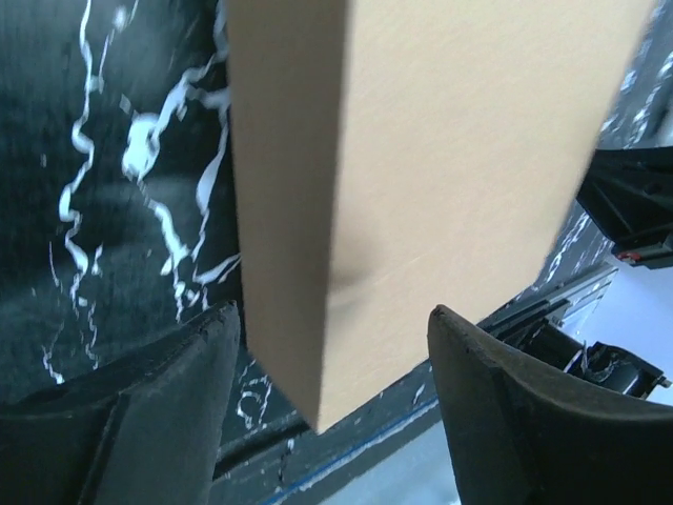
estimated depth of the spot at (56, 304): 156 millimetres
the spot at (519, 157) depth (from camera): 190 millimetres
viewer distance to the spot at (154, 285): 179 millimetres
